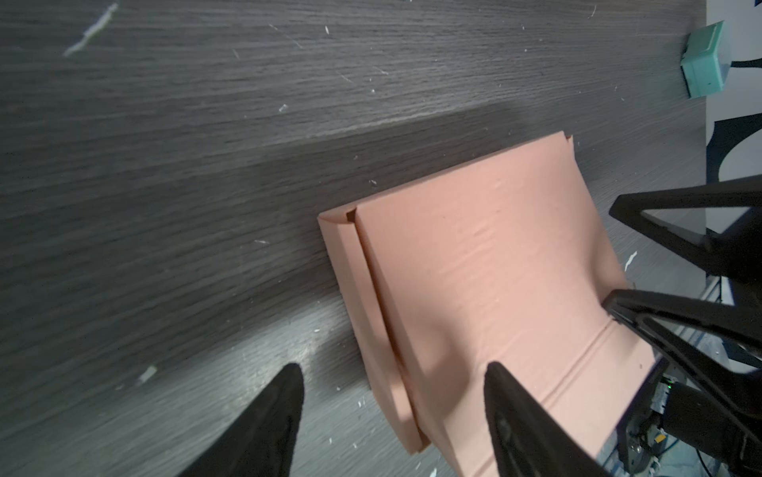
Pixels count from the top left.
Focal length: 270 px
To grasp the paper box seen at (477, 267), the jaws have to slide right.
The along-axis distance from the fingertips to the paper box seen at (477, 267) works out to 3 centimeters.
